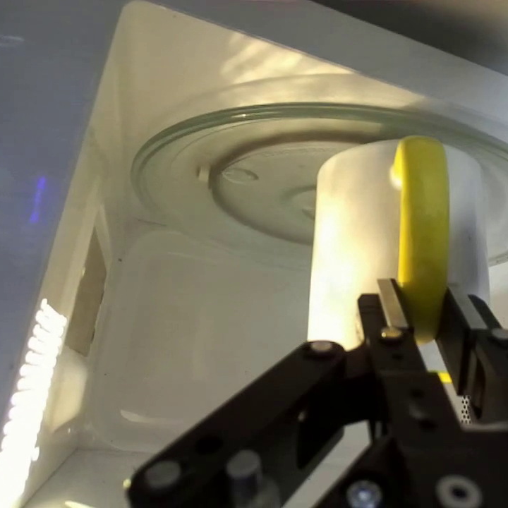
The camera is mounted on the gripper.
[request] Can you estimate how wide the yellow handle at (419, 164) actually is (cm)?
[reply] Around 1.6cm, I'd say.
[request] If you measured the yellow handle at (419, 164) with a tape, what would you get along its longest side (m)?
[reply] Roughly 0.073m.
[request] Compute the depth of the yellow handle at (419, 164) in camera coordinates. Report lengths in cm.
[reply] Somewhere near 16.5cm.
